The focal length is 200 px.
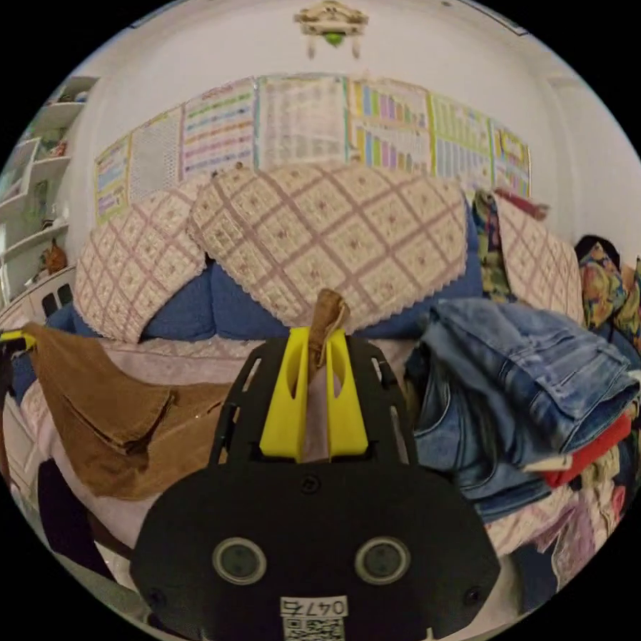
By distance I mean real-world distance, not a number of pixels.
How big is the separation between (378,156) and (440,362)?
1.005 meters

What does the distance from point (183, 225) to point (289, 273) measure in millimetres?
453

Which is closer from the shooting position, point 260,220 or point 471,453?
point 471,453

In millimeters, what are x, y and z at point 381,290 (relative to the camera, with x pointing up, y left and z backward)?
(86, -176, -563)

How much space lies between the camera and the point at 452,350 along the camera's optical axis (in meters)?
0.267

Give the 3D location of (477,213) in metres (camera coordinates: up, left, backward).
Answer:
(0.462, -0.661, -0.625)

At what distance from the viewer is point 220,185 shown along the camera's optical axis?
584 millimetres

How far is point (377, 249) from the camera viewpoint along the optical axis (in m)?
0.561

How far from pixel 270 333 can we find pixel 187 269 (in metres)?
0.380

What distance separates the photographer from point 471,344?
23.2 centimetres

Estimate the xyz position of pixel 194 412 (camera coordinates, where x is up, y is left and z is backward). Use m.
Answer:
(-0.209, 0.291, -0.379)

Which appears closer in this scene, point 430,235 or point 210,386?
point 210,386

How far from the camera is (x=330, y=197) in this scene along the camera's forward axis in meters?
0.546

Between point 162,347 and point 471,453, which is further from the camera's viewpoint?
point 162,347

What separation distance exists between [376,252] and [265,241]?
0.331 meters

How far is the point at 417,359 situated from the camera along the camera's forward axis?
1.440 feet

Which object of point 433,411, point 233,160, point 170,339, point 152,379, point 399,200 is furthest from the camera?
point 233,160

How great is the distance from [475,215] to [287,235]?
2.568 feet

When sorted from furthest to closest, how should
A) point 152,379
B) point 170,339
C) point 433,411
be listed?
1. point 170,339
2. point 152,379
3. point 433,411

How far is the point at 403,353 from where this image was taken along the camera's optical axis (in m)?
0.595

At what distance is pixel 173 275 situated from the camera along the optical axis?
59.1cm

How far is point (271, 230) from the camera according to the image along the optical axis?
1.845 ft

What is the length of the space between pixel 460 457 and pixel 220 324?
736 millimetres
